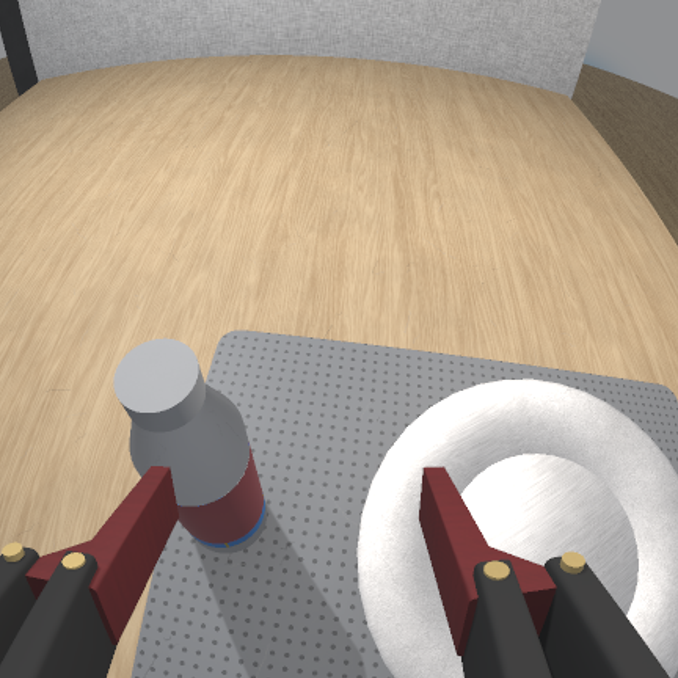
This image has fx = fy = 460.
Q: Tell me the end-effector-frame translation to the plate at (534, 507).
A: right by 14.0 centimeters, down by 10.0 centimeters, forward by 13.4 centimeters
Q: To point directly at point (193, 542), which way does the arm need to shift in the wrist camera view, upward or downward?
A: down
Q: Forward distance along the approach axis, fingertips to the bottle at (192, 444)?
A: about 4.3 centimeters
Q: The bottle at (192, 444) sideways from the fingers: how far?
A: left by 4.0 centimeters
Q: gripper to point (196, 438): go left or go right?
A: left
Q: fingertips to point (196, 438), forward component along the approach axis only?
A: about 4.4 centimeters
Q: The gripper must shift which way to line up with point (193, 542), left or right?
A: left
